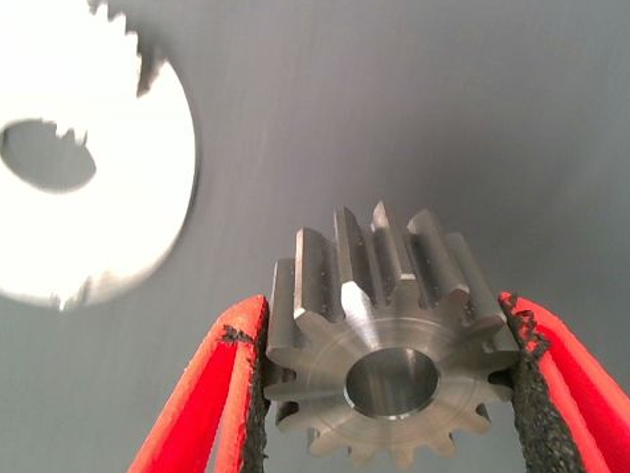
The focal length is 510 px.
Prompt: How wide is the smaller gear, for grasping purposes?
(A) 7.1 cm (B) 4.0 cm
Response: B

